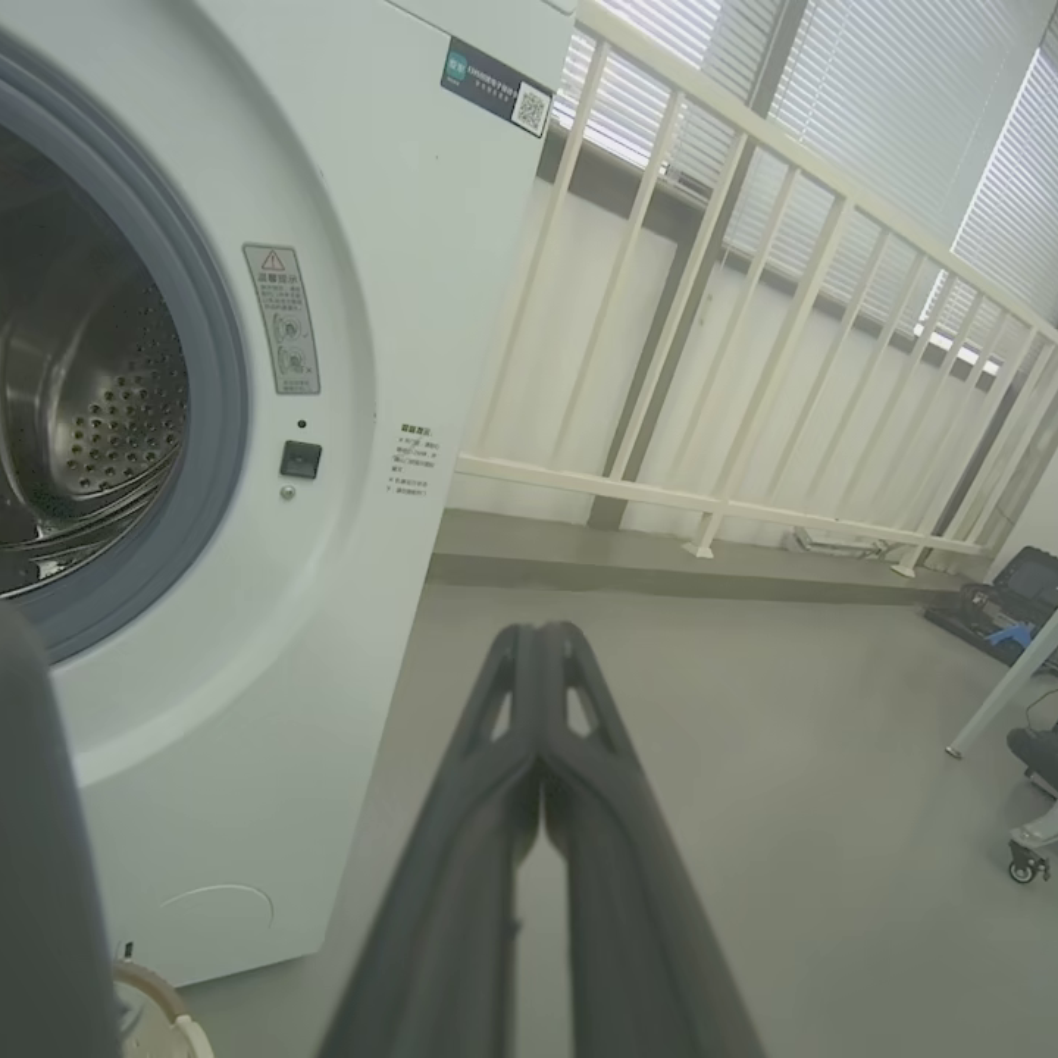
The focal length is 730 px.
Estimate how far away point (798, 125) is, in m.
1.405
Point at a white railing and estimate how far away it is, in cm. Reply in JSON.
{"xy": [922, 443], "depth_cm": 193.9}
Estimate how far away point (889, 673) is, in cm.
163.7
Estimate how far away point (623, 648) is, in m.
1.365
